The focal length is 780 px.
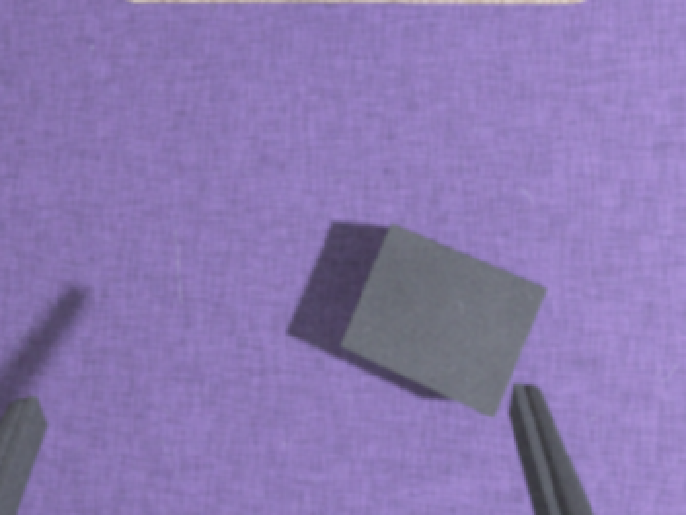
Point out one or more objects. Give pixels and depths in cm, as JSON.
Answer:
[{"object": "block", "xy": [443, 318], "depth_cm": 32.0}]

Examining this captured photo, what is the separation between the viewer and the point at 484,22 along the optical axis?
0.358 metres

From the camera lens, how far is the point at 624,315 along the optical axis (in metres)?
0.343

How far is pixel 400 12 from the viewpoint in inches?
14.42

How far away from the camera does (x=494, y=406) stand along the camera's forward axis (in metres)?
0.315

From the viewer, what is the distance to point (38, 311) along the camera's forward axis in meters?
0.407

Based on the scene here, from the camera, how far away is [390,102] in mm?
367
